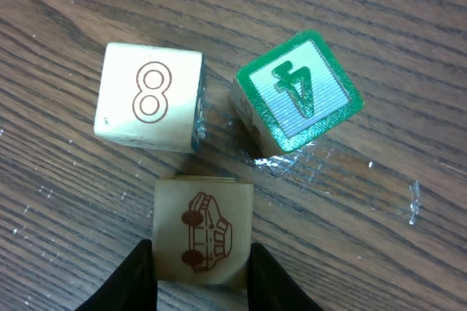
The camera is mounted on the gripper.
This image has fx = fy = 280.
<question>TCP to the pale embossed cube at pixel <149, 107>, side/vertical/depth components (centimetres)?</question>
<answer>1.8 cm to the left; 4.9 cm up; 1.1 cm forward</answer>
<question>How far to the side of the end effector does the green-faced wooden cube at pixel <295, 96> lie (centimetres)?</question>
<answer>2.6 cm to the right</answer>
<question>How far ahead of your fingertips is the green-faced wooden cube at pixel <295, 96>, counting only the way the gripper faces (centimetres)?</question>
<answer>1.2 cm</answer>
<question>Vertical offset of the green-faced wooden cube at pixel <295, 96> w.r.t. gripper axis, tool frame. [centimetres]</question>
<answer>5.2 cm up</answer>
